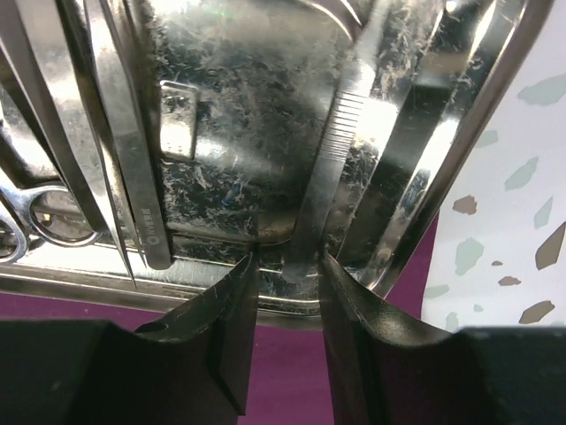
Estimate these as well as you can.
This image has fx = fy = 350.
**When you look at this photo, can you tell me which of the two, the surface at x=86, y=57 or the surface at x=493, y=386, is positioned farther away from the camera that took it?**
The surface at x=86, y=57.

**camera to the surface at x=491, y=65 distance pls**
10.3 centimeters.

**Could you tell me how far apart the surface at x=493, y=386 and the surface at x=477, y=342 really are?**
0.4 centimeters.

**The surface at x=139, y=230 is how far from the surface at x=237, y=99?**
6.6 centimeters.

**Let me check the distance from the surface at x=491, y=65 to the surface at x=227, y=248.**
11.1 centimeters.

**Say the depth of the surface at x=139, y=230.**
13.5 centimeters.

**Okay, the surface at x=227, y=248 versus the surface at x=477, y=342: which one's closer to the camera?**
The surface at x=477, y=342.

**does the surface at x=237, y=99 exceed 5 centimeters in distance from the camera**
Yes.

